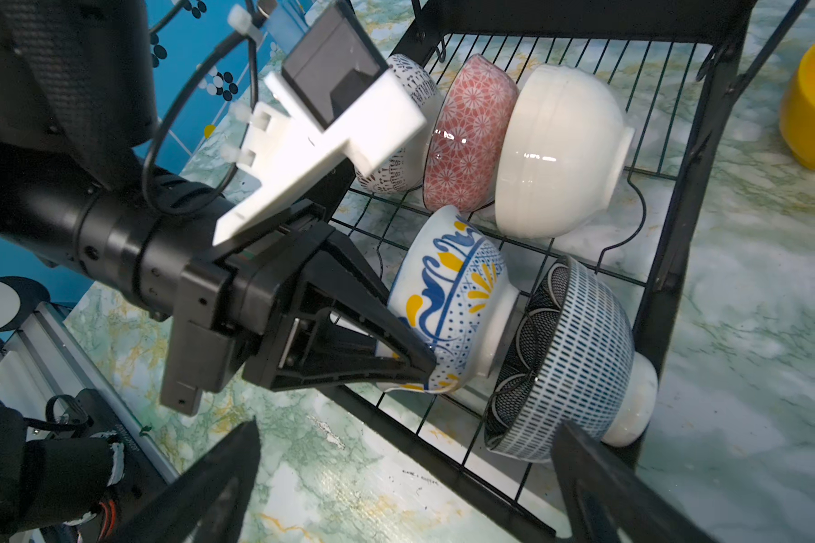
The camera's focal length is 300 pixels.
> Which direction, right or left, would you tug the dark navy bowl at (571, 358) to get it farther from the middle of the image?
Right
> Where should a robot be, left or right of the cream-white bowl at (561, 150), to push it away from the side edge of the picture it's nearest?
Right
> If this image were displayed normally, would the part of the dark navy bowl at (571, 358) show up on the right or left half?
Right
